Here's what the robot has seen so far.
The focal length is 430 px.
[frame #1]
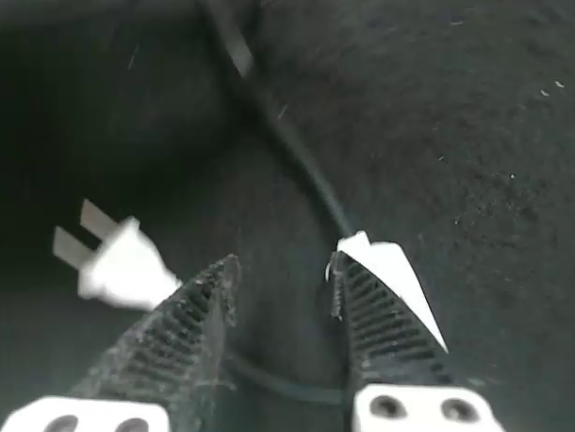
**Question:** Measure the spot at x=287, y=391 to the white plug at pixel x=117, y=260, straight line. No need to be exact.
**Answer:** Around 3 inches.

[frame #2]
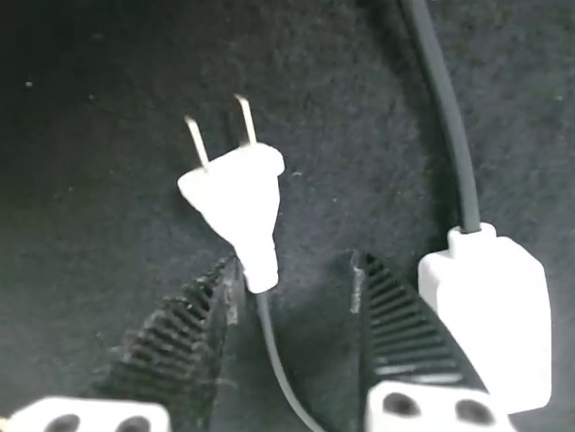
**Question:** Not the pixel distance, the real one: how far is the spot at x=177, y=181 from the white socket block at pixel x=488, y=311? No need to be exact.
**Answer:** roughly 4 inches

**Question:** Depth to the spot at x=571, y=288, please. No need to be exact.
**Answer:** Its depth is about 5 inches.

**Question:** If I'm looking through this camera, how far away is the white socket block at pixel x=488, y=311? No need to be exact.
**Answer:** Looks like 4 inches.

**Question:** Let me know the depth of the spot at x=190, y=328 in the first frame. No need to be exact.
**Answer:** The spot at x=190, y=328 in the first frame sits about 4 inches away.

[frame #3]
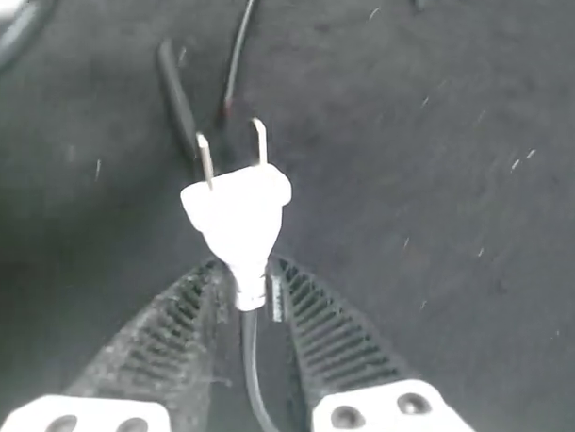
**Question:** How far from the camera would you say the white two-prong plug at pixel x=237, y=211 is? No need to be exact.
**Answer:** Depth: 4 inches.

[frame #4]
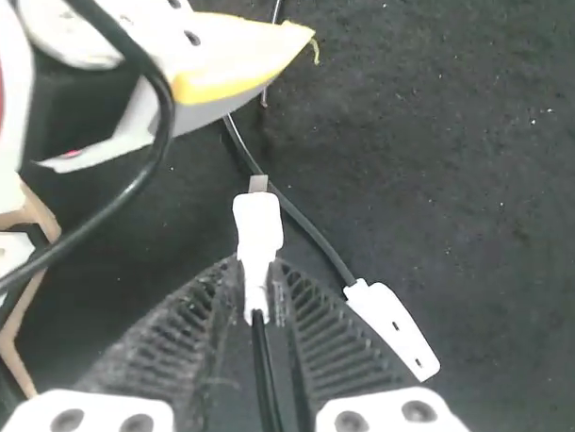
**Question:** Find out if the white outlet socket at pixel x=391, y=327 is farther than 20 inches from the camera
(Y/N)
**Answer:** N.

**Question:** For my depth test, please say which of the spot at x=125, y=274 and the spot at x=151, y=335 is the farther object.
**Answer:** That would be the spot at x=125, y=274.

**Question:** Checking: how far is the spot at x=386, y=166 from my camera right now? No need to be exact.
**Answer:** Maybe 9 inches.

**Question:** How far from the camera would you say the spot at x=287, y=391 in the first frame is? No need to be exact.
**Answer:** Depth: 6 inches.

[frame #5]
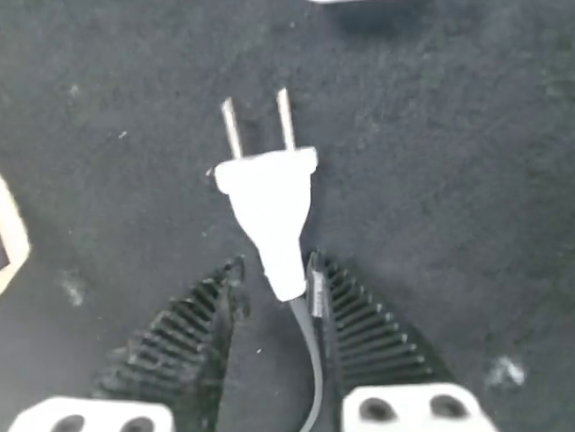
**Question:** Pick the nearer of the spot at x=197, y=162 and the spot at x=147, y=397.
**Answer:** The spot at x=147, y=397 is in front.

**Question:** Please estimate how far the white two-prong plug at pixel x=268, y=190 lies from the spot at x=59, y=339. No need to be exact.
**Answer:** About 4 inches, straight-line.

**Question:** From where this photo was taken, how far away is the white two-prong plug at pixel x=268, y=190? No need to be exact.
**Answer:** It's about 4 inches away.

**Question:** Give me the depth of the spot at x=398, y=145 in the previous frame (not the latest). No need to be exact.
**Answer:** The camera is 9 inches from the spot at x=398, y=145 in the previous frame (not the latest).

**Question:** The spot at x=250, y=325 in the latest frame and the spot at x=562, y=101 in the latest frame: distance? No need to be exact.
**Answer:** Roughly 4 inches in a straight line.

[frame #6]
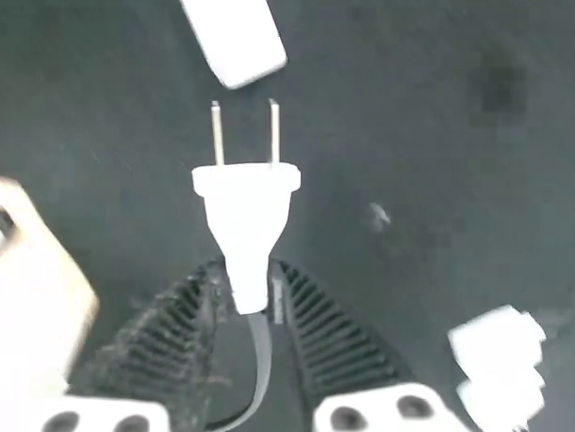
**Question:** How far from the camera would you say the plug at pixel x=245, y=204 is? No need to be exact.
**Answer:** Roughly 5 inches.

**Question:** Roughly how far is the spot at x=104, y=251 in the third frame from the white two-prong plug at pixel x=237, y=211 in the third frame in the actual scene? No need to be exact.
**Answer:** The distance is about 3 inches.

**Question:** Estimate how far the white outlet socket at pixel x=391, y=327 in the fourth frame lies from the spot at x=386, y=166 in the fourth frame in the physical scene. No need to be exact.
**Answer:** approx 3 inches

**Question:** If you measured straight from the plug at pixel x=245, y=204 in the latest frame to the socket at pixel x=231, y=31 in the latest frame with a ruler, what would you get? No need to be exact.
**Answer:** Estimated: 4 inches.

